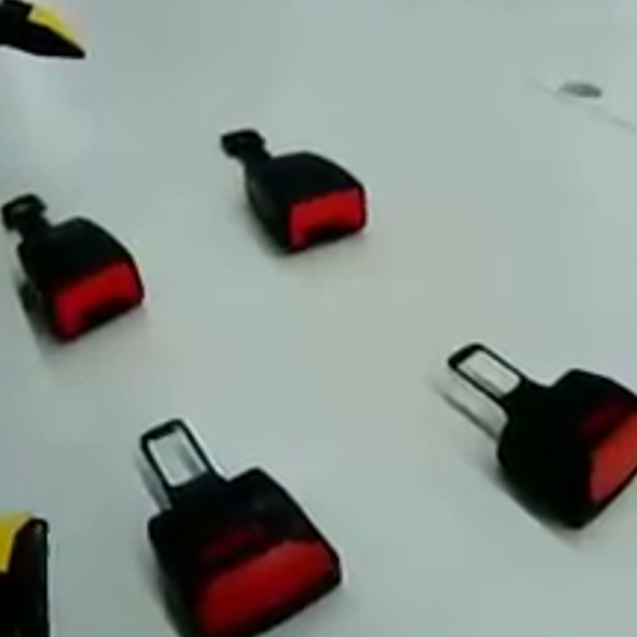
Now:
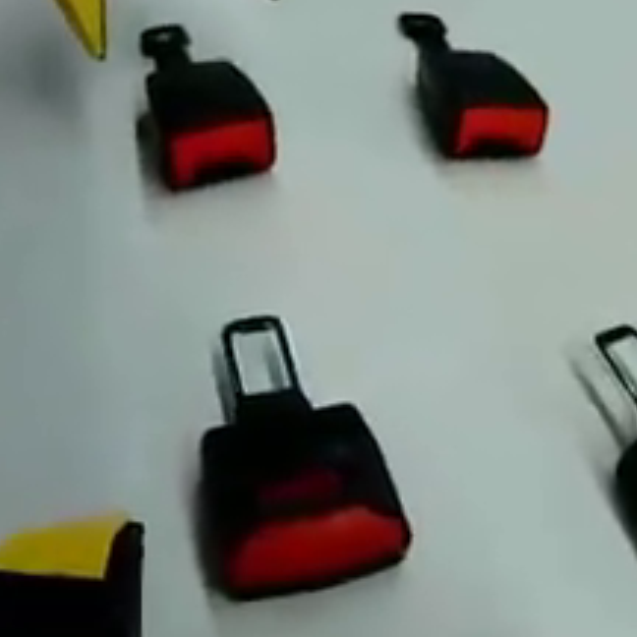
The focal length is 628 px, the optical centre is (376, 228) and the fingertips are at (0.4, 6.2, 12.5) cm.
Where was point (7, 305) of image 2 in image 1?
out of view
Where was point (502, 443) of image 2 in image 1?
[394, 468]
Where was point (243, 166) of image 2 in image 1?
[119, 305]
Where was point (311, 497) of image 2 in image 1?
[243, 545]
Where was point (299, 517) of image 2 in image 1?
[239, 564]
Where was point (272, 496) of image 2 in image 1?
[212, 553]
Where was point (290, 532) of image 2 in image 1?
[236, 578]
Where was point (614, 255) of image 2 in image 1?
[451, 290]
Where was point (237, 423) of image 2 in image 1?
[171, 508]
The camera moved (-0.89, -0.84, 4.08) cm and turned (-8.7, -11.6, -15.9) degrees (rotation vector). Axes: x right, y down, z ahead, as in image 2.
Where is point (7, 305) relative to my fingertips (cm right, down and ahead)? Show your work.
Match in image 1: out of view, so can't triangulate
Depth ≈ 20.9 cm
Right of the camera ≈ -14.1 cm
Down from the camera ≈ 2.9 cm
From the fingertips = (right, down, depth) - fingertips = (-14.1, 2.9, 20.9) - (0.4, 6.2, 12.5) = (-14.5, -3.3, 8.4) cm
Between the fingers? no
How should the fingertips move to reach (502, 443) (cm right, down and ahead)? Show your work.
Match in image 1: (394, 468)
Lens distortion: noticeable, but triangulation still works here
Corrected for the turn = (394, 468) rotated by (8.7, 11.6, 15.9) degrees = (466, 381)
Parallax in y = 381 - 443 = -62 px
Pixels from centre = 381 - 228 = 153 px
Depth = (focal length * move down - pixels from centre * move ahead) / parallax = (628 * (-0.84) - 153 * 4.08) / (-62) = (-527.52 - 624.24) / (-62) = -1151.76 / (-62) = 18.6 cm
Right of the camera ≈ 3.9 cm
Down from the camera ≈ 6.7 cm
From the fingertips = (right, down, depth) - fingertips = (3.9, 6.7, 18.6) - (0.4, 6.2, 12.5) = (3.5, 0.5, 6.1) cm
Between the fingers? no
